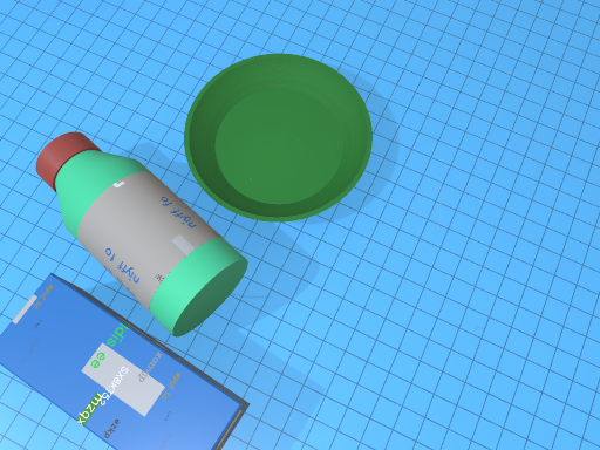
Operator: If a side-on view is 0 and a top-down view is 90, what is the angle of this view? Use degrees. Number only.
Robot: 71
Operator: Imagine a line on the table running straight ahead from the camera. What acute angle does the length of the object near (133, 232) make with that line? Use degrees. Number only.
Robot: 48
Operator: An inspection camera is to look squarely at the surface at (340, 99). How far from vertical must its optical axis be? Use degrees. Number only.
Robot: 47
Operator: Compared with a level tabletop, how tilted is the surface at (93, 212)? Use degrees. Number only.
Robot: 24
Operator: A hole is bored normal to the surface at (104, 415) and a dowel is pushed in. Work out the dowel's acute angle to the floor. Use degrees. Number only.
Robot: 90
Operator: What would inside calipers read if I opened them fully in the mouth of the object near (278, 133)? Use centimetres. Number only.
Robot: 9.3
